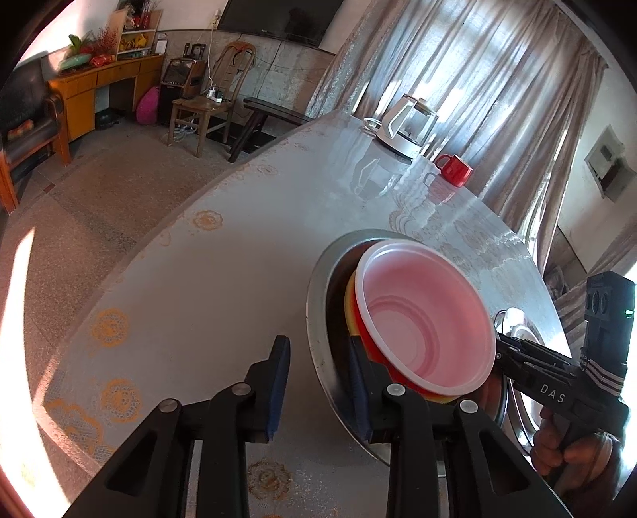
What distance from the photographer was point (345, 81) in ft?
4.45

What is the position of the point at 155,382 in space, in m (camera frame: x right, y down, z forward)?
(-0.091, 0.059, 0.107)

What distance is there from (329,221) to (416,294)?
12.0 centimetres

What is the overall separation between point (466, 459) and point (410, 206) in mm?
388

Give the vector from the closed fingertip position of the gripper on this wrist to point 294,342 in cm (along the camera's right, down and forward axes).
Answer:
(-1.5, 0.8, 2.8)

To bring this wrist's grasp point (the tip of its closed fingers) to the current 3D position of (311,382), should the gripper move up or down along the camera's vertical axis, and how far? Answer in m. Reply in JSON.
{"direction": "down", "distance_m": 0.031}

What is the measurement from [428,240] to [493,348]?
224mm

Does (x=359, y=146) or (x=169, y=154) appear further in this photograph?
(x=169, y=154)

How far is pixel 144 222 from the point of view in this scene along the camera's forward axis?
41.13 inches

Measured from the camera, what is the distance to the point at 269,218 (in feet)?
0.73

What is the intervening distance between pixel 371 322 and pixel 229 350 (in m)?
0.09

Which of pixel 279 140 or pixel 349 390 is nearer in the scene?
pixel 349 390

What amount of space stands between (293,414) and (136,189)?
1618 mm

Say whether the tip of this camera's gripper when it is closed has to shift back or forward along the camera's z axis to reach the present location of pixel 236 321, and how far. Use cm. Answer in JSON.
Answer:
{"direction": "forward", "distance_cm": 2.1}

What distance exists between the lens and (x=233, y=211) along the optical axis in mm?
209

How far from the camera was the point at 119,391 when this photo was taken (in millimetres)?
93

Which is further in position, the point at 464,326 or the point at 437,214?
the point at 437,214

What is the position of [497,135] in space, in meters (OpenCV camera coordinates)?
(1.333, -1.054, 1.214)

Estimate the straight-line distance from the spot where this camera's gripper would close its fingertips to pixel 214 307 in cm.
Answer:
7.2

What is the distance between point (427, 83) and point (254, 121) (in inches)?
51.32

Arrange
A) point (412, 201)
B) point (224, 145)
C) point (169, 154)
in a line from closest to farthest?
point (412, 201) → point (169, 154) → point (224, 145)

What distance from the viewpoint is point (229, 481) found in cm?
4.0

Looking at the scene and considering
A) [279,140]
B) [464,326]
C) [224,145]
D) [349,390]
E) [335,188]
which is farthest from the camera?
[224,145]

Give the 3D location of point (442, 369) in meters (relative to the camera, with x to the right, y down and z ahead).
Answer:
(0.090, 0.065, 0.150)

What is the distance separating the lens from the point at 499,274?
1.295ft

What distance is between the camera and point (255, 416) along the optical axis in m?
0.07

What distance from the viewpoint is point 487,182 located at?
1414mm
